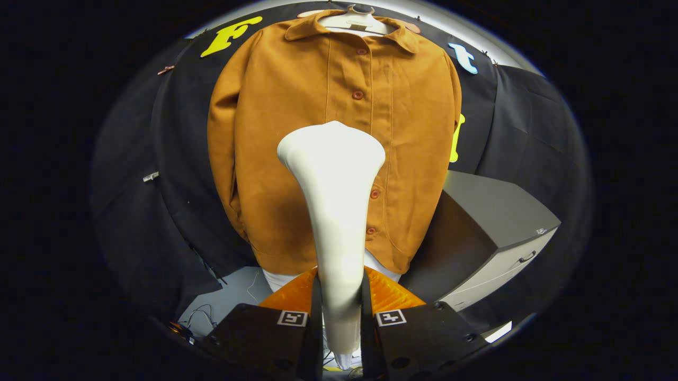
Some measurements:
From this vantage point, how far off is the white garment steamer located at 336,212 (centimeters)? Number only.
10.9

The white garment steamer located at 336,212 is how far from the spot at 393,242 (centimeters)? Number only.
23.9

Estimate the distance between the camera and the spot at 345,274. Use centimeters. Number only.
10.7

